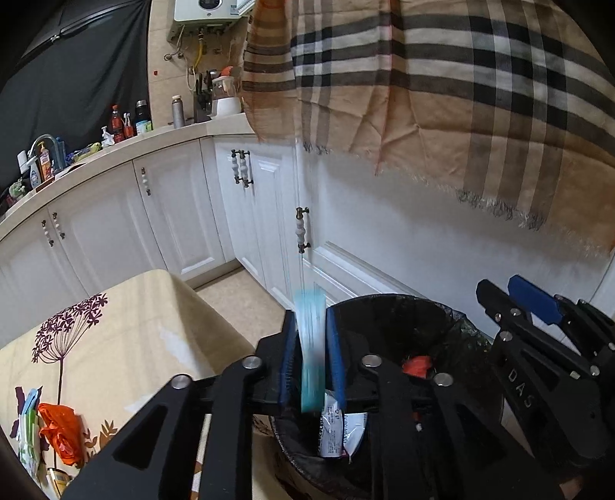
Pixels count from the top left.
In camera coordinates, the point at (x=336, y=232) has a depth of 0.488 meters.
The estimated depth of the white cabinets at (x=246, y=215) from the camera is 0.845 meters.
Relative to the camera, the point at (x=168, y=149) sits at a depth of 0.741 meters.
